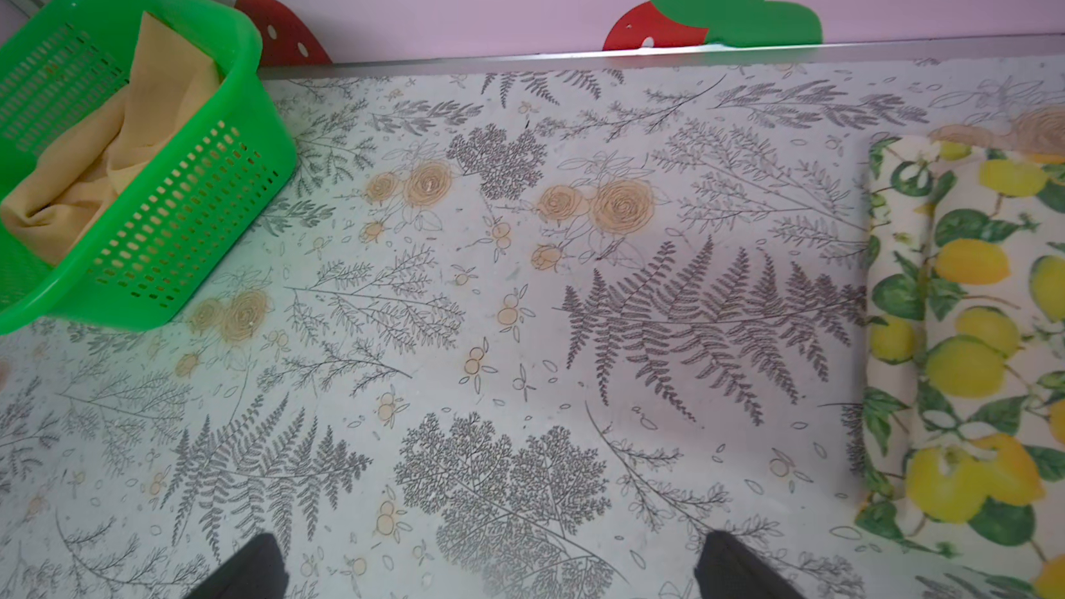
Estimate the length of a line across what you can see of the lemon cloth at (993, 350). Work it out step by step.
True size ≈ 16.8 cm
Edge pixels: (986, 572), (1001, 151)
Size in pixels = √((1001 - 986)² + (572 - 151)²) = 421 px
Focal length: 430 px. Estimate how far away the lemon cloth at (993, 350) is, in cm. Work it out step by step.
Distance = focal length × true size / size in pixels = 430 × 16.8 / 421 = 17.2 cm
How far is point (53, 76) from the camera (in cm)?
46.7
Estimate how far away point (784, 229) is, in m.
0.24
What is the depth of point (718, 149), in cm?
27.7
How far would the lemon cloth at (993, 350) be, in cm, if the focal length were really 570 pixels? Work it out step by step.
Distance = focal length × true size / size in pixels = 570 × 16.8 / 421 = 22.7 cm
